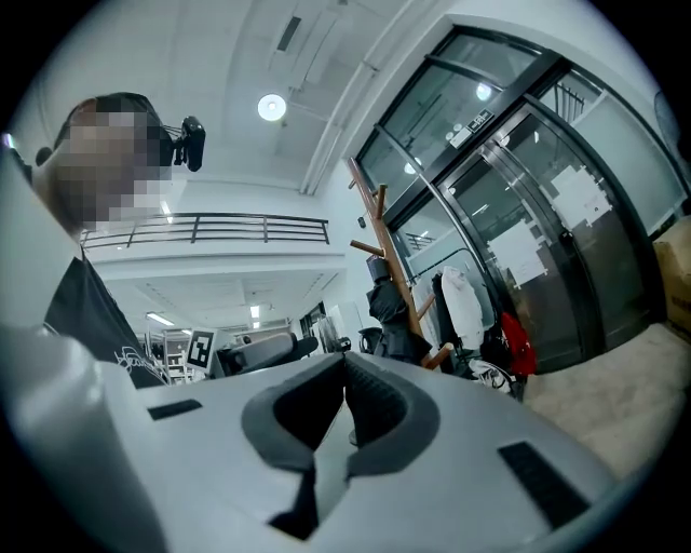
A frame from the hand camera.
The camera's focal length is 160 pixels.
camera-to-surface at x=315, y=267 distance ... 2.7 metres
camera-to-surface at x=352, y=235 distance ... 2.7 metres
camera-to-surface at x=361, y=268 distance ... 2.6 metres
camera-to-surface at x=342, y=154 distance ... 2.9 metres
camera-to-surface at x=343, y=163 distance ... 2.8 metres
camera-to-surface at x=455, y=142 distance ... 1.3 metres
